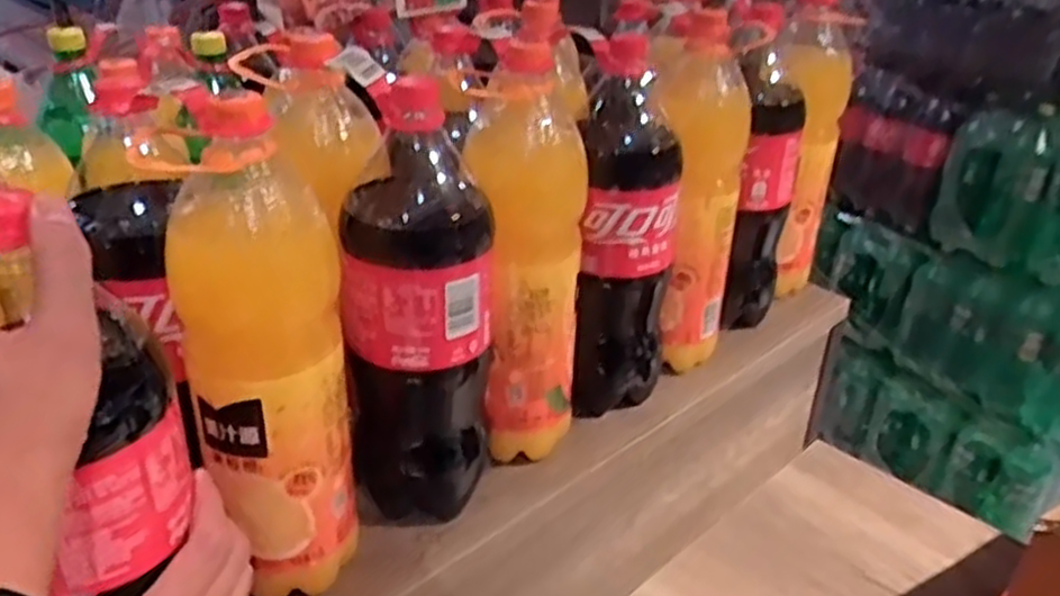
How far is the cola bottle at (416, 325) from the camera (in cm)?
62.7
